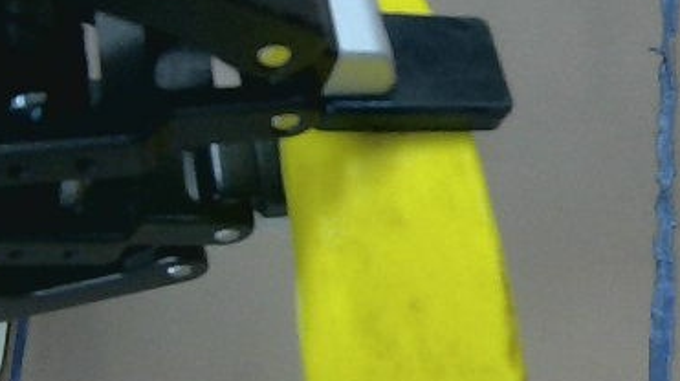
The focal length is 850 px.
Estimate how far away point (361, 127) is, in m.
0.154
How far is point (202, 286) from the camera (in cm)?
47.5
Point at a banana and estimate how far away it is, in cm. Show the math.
Position in the image: (415, 326)
Endpoints: (304, 378), (519, 354)
Size in pixels = sqrt((519 - 304)^2 + (378 - 354)^2) = 216 px
Real size ≈ 3.8 cm
Depth = focal length * real size / size in pixels = 850 * 3.8 / 216 = 15.0 cm
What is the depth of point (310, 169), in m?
0.159
